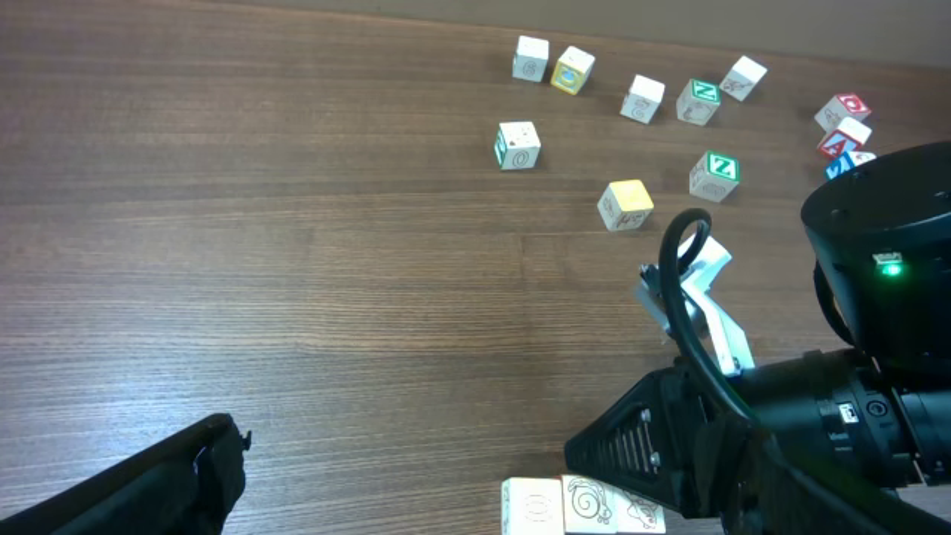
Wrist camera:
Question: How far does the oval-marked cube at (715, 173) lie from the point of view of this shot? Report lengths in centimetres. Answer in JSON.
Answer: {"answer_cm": 42.4}

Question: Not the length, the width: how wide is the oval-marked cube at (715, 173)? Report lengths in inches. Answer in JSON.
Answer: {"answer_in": 1.6}

